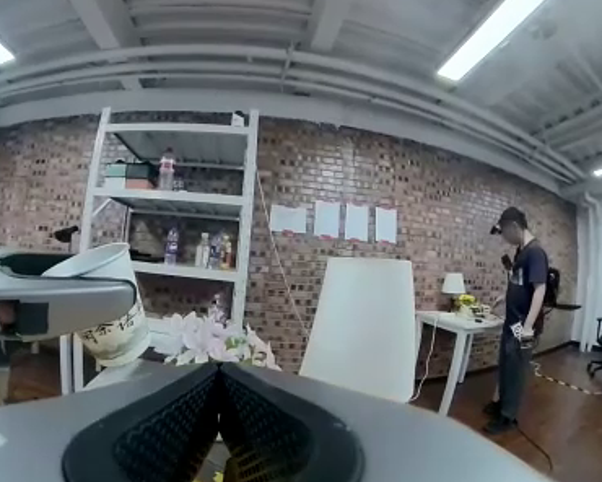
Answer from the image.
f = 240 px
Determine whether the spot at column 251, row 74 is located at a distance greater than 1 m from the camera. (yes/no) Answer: Yes.
